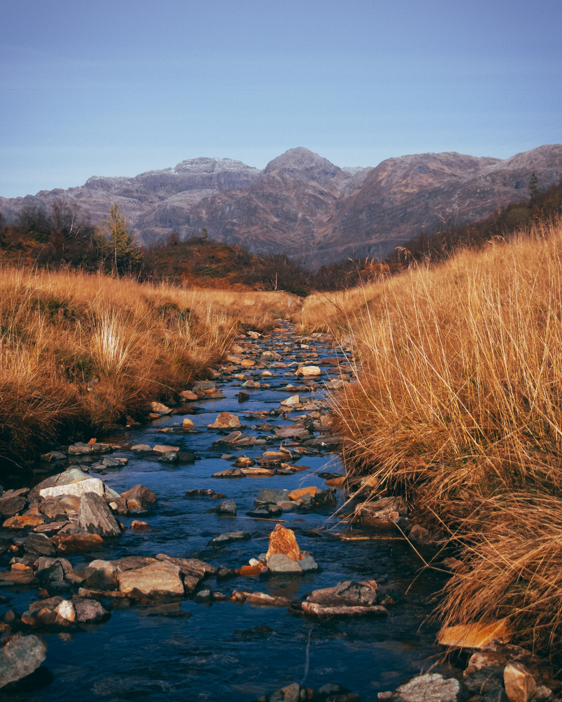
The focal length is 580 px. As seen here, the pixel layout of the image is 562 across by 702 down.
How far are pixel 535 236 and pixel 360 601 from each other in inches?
290

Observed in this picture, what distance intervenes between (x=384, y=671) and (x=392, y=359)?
3125 mm

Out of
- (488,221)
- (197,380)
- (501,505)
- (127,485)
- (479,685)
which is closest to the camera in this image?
(479,685)

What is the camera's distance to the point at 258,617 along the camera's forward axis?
2.80m

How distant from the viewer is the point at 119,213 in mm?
37674

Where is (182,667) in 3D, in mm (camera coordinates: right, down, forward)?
(-401, 1290, 2372)

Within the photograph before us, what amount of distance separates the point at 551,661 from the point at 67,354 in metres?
6.32

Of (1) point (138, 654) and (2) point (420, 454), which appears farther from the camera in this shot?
(2) point (420, 454)

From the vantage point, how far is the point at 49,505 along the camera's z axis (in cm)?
404

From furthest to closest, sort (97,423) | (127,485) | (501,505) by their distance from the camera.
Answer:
(97,423) > (127,485) > (501,505)

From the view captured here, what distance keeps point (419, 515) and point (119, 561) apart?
6.37ft

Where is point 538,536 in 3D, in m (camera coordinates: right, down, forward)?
(1.10, 0.79, 2.48)

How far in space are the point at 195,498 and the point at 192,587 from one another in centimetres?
142

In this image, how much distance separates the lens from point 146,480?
490cm

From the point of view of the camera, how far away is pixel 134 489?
433 cm

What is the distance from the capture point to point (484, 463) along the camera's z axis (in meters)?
3.31

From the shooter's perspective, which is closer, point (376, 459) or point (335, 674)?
point (335, 674)

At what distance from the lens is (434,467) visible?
3829 mm

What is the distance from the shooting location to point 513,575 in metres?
2.40

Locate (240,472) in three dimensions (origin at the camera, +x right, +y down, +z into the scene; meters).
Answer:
(-0.35, 1.07, 5.07)

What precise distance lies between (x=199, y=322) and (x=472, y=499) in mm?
11056

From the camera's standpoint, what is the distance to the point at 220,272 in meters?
38.6

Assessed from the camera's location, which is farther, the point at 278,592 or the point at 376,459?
the point at 376,459
